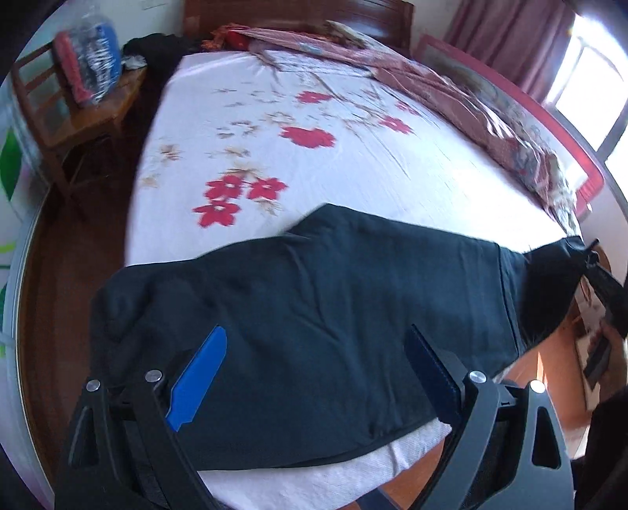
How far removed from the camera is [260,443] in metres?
0.158

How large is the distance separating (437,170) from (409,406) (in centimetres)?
48.2

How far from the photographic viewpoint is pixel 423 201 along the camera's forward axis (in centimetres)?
39.5

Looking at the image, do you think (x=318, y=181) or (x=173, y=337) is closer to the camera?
(x=173, y=337)

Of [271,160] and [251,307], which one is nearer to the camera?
[251,307]

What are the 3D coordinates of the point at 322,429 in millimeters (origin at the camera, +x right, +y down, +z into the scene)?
(7, 146, 177)

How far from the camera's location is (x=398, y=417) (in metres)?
0.204

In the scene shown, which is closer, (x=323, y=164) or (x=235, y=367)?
(x=235, y=367)

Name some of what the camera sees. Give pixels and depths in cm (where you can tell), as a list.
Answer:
- wooden chair (90,114)
- pants (334,314): 23.5 cm

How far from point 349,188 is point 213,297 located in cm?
26.0

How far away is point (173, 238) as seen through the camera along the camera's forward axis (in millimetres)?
255

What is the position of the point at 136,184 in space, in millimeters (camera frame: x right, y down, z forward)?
(-271, -121, 280)

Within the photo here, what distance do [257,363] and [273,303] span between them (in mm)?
58

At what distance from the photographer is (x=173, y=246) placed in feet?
0.822

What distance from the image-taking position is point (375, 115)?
0.559 metres

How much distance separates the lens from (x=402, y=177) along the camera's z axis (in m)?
0.417

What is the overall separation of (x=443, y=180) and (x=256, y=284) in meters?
0.458

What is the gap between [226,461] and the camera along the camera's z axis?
142mm
